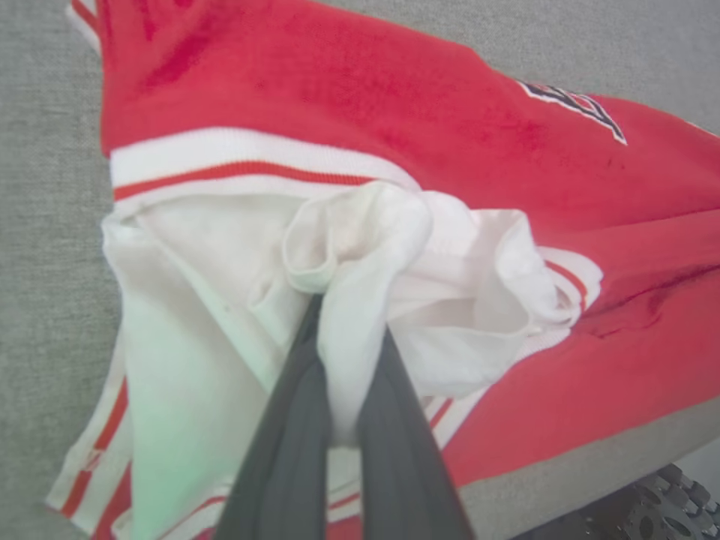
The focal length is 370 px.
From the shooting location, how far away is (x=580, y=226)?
16.1cm

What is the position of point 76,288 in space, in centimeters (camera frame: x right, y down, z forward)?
(-8.5, 0.5, 10.9)

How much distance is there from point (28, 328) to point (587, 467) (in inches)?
9.45

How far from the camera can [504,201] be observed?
150 millimetres

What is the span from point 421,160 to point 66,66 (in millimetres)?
123

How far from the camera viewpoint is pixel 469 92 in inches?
5.44

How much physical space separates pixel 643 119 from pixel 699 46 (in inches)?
4.36

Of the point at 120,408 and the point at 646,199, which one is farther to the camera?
the point at 646,199

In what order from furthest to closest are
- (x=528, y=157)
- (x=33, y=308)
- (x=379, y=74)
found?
1. (x=528, y=157)
2. (x=379, y=74)
3. (x=33, y=308)

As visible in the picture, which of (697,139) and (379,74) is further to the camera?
(697,139)

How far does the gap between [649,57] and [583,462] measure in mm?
225

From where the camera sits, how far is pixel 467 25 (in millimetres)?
164

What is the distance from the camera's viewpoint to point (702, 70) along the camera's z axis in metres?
0.22

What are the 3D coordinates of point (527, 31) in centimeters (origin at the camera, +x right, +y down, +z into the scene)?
(8.2, -11.7, 17.4)

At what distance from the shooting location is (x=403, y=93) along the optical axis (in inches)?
5.13

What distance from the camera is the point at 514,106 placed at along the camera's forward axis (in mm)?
144

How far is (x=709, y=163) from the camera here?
0.19 meters

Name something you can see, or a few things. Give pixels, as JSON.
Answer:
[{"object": "bunched white sleeve", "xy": [360, 247]}, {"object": "dark treaded wheel", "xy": [667, 502]}]
